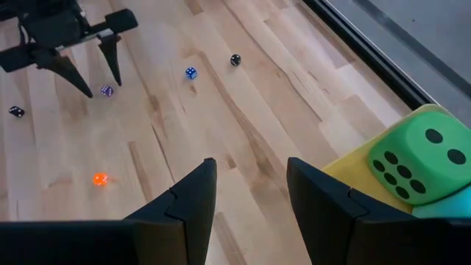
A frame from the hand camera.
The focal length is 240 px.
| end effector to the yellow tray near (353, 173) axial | 18.4 cm |
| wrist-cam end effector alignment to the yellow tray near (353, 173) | right 14.9 cm, then down 10.9 cm |
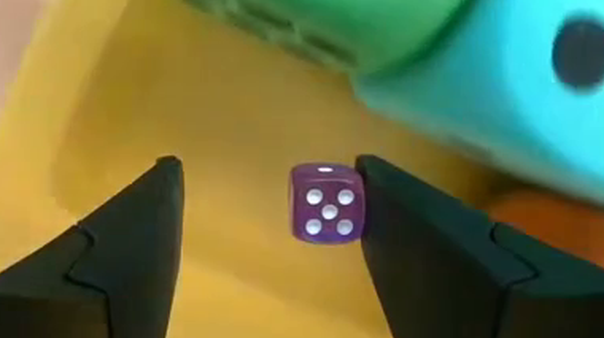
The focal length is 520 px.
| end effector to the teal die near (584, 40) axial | 2.0 cm |
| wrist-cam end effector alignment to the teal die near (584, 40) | right 7.0 cm, then up 2.7 cm |
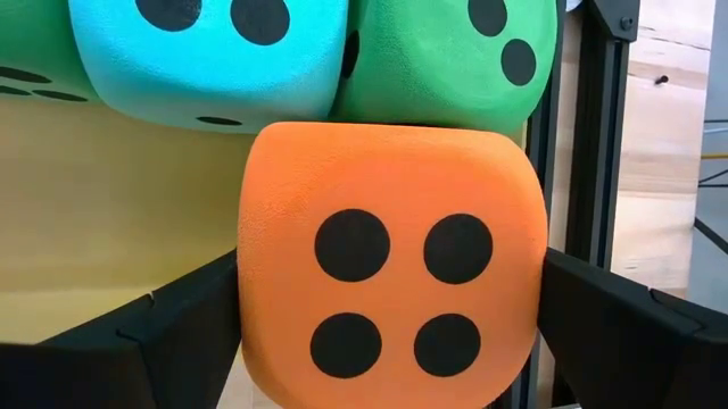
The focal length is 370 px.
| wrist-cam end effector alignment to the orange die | left 0.3 cm, then up 1.1 cm |
